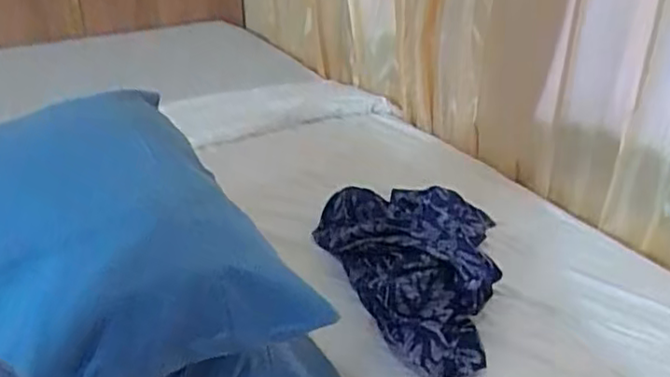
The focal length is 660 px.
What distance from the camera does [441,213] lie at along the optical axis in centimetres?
88.9

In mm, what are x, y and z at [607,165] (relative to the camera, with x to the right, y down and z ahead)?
(507, -43, 1203)

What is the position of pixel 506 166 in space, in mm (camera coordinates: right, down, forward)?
(356, -46, 1356)

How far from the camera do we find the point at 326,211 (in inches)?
40.25

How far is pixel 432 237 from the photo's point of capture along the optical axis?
83.0cm

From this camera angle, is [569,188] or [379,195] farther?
[569,188]

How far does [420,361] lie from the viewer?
2.516 feet

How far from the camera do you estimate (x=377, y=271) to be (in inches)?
34.23

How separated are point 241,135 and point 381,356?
69.3cm

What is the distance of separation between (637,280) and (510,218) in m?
0.221

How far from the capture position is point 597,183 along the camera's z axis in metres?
1.231

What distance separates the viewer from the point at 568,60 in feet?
3.302

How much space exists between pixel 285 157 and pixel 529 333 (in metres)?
0.632

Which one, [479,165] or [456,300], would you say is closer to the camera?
[456,300]

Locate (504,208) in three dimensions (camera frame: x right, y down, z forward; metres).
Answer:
(0.283, 0.034, 1.089)

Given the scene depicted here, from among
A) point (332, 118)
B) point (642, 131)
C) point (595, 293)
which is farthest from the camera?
point (332, 118)

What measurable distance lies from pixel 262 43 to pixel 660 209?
1292 millimetres

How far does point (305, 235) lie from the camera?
3.393 ft

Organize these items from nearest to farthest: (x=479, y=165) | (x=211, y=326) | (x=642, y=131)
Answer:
(x=211, y=326), (x=642, y=131), (x=479, y=165)

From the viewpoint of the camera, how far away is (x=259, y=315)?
57.6 centimetres

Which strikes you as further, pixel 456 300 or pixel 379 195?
pixel 379 195

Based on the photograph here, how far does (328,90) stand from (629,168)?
70.0 centimetres

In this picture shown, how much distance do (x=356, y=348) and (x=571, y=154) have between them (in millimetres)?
645
